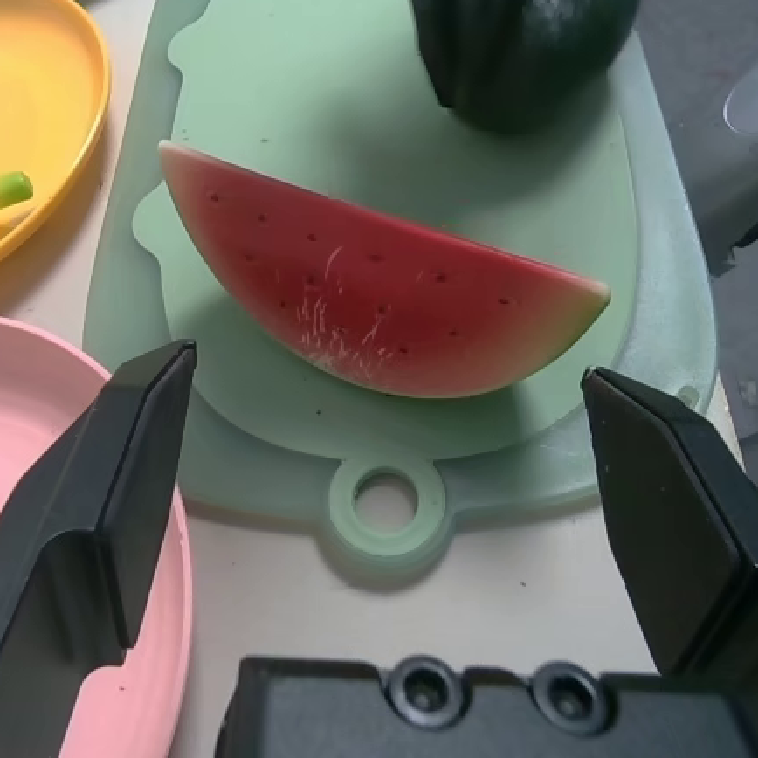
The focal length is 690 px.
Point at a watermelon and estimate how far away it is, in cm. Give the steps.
Pixel: (406, 308)
Opposite edges: (192, 240), (554, 357)
Size in pixels = √((554 − 192)² + (357 − 240)²) = 380 px
Actual size ≈ 9.6 cm
Distance = focal length × actual size / size in pixels = 690 × 9.6 / 380 = 17.4 cm
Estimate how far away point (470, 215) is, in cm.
22.9
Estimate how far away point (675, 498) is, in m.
0.09
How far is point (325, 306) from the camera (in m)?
0.17
